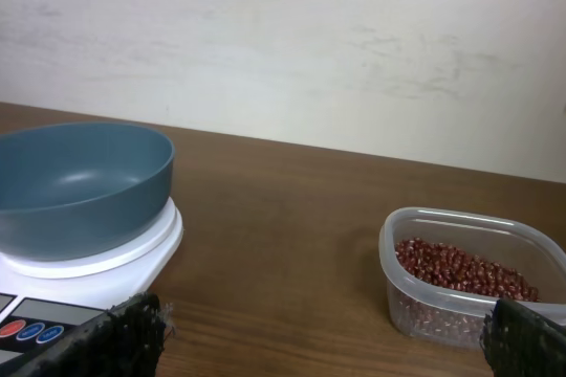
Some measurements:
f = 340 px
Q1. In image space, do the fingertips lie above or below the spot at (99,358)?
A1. Above.

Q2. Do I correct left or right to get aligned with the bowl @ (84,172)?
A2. left

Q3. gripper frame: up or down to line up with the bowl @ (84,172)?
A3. down

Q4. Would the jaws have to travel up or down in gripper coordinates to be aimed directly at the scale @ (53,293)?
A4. down

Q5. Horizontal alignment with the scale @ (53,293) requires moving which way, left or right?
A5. left

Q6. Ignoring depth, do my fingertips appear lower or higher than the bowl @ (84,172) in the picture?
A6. Lower.

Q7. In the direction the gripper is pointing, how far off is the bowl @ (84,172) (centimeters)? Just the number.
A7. 25.9

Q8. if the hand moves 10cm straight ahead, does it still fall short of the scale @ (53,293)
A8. Yes.

